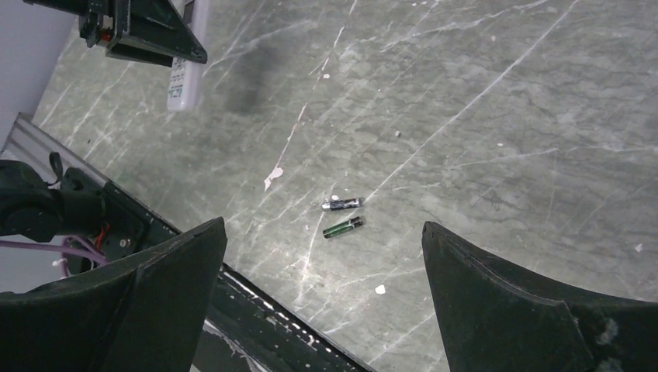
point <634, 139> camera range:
27.9cm
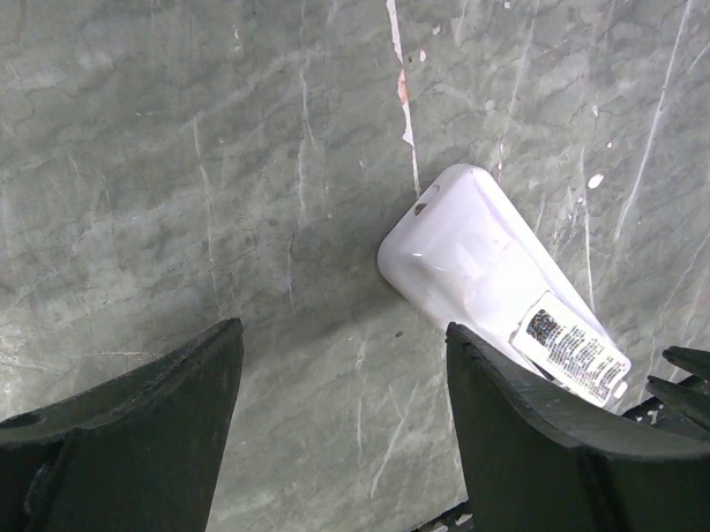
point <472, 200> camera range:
16.0cm
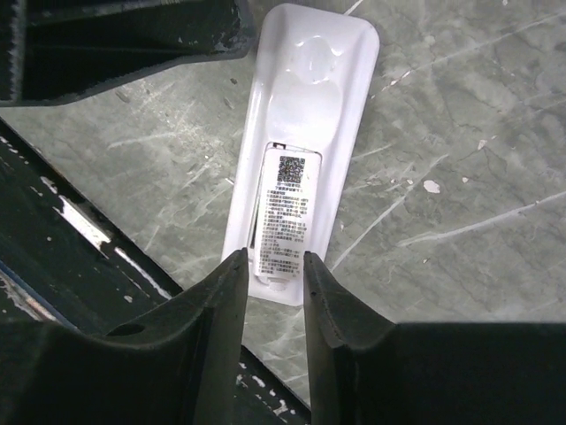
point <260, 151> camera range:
16.5cm
